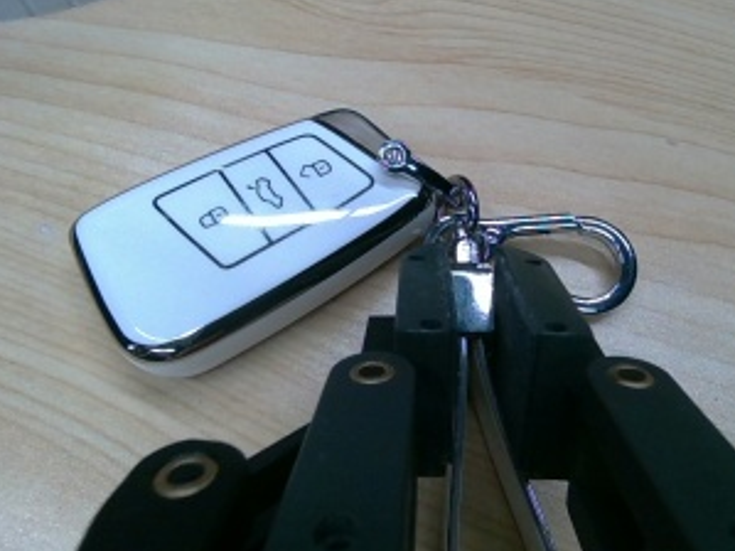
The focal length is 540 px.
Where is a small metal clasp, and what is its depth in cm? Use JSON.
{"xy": [502, 229], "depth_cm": 10.4}
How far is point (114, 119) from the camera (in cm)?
13.2
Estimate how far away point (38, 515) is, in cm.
9.3
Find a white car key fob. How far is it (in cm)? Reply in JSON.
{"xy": [220, 249], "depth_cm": 10.2}
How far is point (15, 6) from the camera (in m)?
0.14
